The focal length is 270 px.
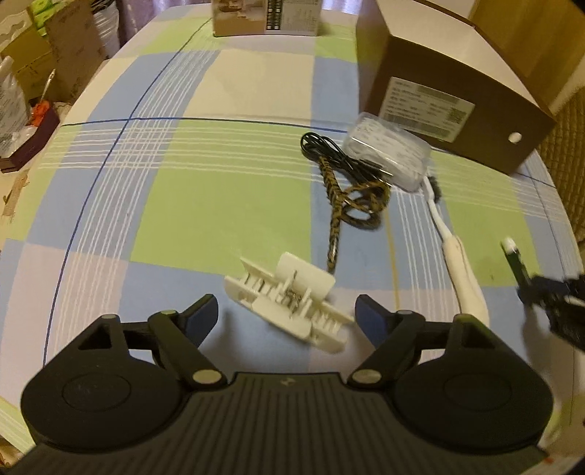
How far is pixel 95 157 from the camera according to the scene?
9.58 inches

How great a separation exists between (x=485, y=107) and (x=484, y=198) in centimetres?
10.9

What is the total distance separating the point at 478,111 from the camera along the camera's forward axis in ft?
0.74

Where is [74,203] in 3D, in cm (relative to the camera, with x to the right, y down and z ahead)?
(-21.9, -3.0, 21.5)

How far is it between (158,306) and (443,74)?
0.33 m

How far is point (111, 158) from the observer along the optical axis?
0.24m

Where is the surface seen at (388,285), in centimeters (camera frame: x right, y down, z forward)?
(8.2, 4.3, 20.8)

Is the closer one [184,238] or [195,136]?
[184,238]

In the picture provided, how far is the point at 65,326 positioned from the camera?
6.43 inches

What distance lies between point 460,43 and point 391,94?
0.40 m

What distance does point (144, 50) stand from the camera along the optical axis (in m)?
0.35

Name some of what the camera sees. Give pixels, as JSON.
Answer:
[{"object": "white clip", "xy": [289, 296]}]

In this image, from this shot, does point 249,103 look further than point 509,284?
Yes

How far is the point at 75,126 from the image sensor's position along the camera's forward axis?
10.39 inches

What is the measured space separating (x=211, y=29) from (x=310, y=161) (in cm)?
37.3

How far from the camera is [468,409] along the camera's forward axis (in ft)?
0.13

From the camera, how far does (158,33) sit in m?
0.38

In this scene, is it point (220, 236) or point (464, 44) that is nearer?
point (220, 236)
